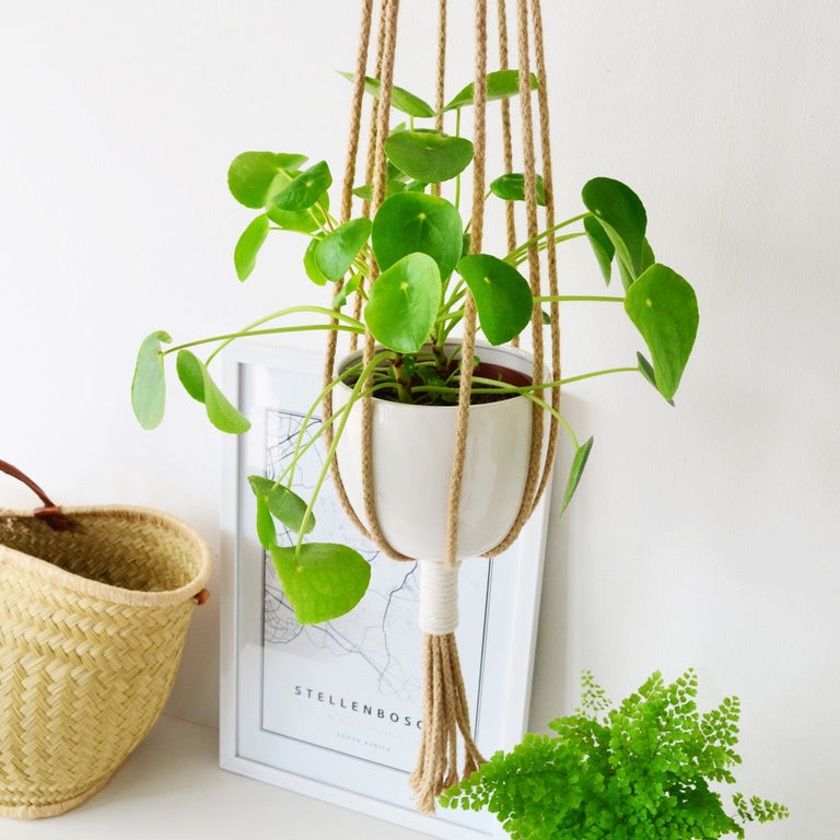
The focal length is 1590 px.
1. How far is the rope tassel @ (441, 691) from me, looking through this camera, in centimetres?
123.7 centimetres
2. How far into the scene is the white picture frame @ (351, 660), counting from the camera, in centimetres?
157.8 centimetres
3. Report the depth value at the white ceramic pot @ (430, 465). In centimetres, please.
111.0 centimetres
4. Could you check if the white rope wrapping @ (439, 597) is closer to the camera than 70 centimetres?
No
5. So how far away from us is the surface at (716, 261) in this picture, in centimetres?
133.7 centimetres
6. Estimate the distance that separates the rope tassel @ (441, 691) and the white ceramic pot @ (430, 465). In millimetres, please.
220 millimetres
